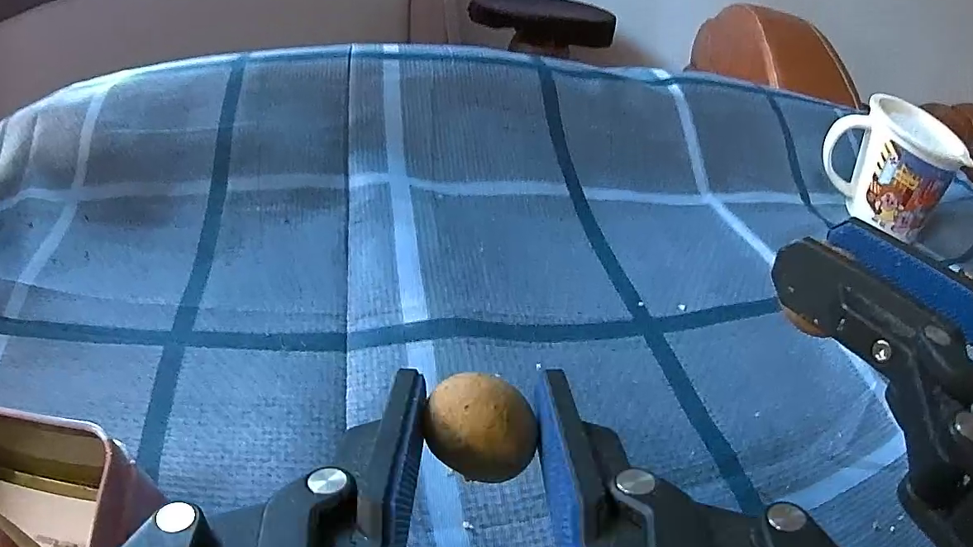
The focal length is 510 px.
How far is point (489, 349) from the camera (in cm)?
19.4
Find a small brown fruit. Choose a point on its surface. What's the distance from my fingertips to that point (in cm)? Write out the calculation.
Where the fingertips would meet: at (472, 385), depth: about 13.1 cm
Small brown fruit: at (480, 427), depth: about 10.0 cm
Ahead = object depth - fingertip depth = 10.0 - 13.1 = -3.1 cm
Right of the fingertips: about 0.2 cm
Down from the fingertips: about 0.1 cm
Straight-line distance = sqrt(ahead^2 + right^2 + down^2) = sqrt((-3.1)^2 + 0.2^2 + 0.1^2) = 3.1 cm
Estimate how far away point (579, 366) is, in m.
0.194
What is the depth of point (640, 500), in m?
0.072
